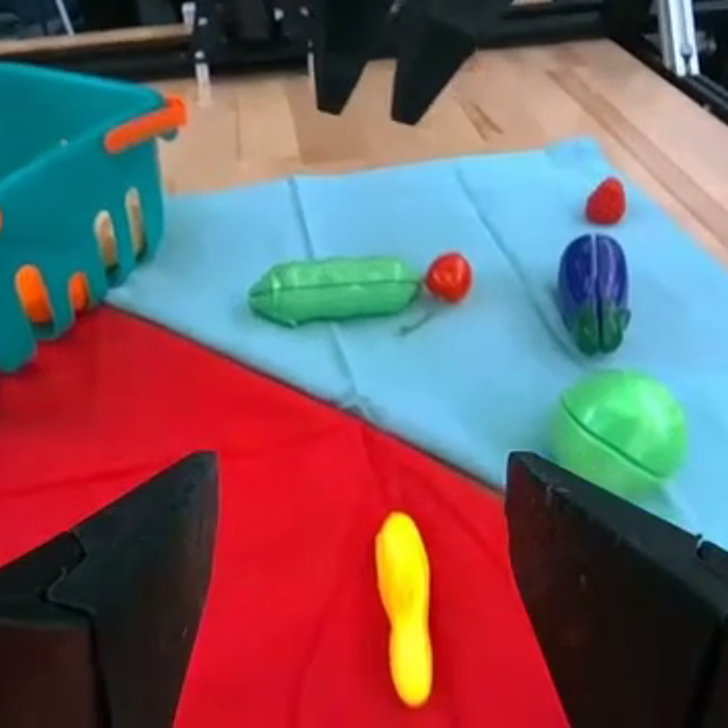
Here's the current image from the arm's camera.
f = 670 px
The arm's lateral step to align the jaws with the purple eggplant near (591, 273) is 13.0 cm to the right.
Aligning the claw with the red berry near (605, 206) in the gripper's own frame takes 17.0 cm to the right and 1.0 cm up.
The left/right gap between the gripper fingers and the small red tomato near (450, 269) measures 6.5 cm to the right.
